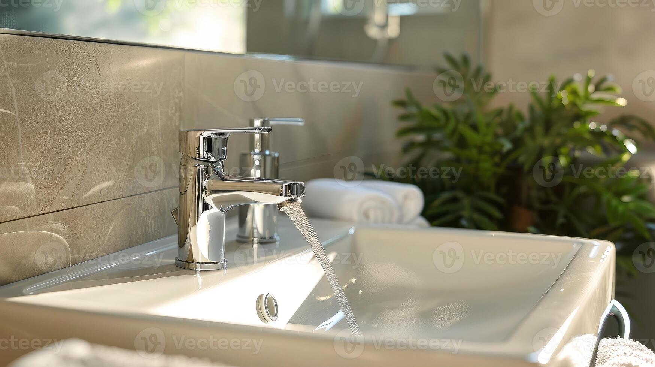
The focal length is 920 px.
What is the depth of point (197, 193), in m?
1.05
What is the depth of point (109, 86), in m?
1.07
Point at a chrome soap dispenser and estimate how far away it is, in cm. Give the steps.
Location: (261, 168)
Edges: (255, 243), (269, 118)
Size in the image = sqrt((269 - 255)^2 + (243 - 118)^2) = 126 px
Physical size ≈ 16.7 cm
Depth = focal length * physical size / size in the image = 920 * 16.7 / 126 = 121.9 cm
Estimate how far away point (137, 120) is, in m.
1.13
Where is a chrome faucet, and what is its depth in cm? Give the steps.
Location: (217, 196)
Edges: (192, 268), (239, 129)
Size in the image = sqrt((239 - 192)^2 + (268 - 129)^2) = 147 px
Physical size ≈ 16.8 cm
Depth = focal length * physical size / size in the image = 920 * 16.8 / 147 = 105.1 cm
